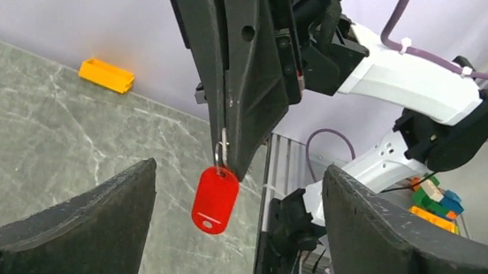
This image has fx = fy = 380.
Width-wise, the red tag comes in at 21 mm.
